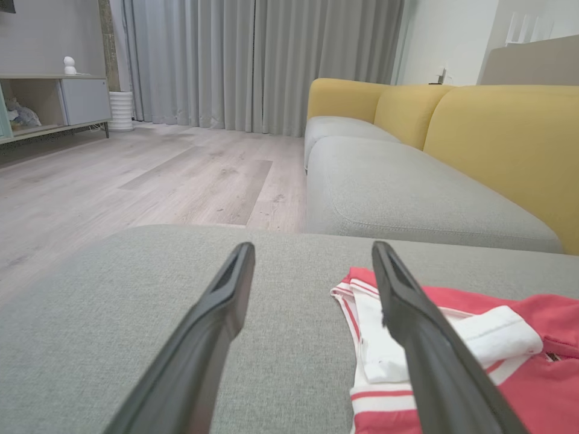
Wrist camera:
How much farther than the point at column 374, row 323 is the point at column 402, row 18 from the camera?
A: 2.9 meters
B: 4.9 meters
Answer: A
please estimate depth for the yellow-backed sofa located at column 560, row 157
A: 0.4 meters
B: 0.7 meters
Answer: B
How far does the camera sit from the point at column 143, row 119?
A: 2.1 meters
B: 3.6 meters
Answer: B
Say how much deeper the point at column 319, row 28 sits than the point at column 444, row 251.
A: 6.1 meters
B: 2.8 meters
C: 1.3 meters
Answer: B
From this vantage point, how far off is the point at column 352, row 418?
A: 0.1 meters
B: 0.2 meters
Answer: B
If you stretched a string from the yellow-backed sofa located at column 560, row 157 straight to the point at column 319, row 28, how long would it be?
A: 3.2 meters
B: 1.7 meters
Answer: A
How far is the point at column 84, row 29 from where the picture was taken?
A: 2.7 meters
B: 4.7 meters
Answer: A
